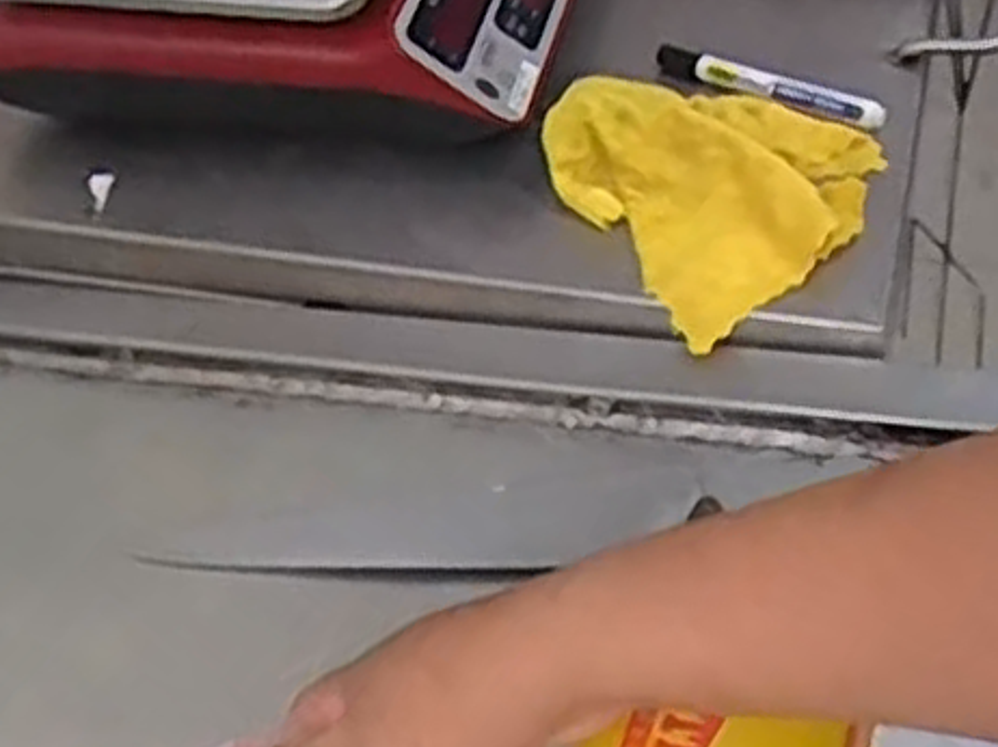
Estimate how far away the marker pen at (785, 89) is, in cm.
77.9
